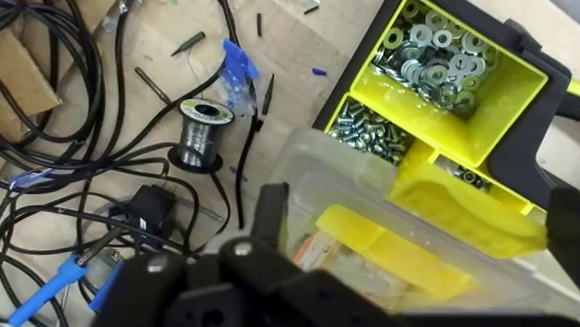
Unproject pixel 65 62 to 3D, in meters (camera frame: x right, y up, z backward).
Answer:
(-0.222, 0.101, -0.500)

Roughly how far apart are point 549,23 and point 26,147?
53.5 centimetres

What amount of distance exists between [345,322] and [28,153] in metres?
0.538

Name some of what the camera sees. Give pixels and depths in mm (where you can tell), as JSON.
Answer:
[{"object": "solder spool", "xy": [202, 134], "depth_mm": 466}, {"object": "lid", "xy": [329, 177]}, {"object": "yellow latch", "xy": [468, 210]}]

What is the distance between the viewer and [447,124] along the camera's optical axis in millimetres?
399

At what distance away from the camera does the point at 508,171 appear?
0.342 m

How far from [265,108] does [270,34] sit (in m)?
0.073

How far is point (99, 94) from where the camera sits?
494 millimetres

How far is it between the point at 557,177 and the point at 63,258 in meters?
0.559

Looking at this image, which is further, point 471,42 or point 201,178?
point 201,178

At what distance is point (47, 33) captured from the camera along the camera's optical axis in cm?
48.3

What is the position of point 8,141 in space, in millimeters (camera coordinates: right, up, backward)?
(-296, 23, -536)

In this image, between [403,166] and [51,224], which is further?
[51,224]

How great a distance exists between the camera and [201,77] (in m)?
0.489

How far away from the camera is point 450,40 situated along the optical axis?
39.8 cm

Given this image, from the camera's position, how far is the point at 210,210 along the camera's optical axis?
1.785ft

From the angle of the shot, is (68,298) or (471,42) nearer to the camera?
(471,42)

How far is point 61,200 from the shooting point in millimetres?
578
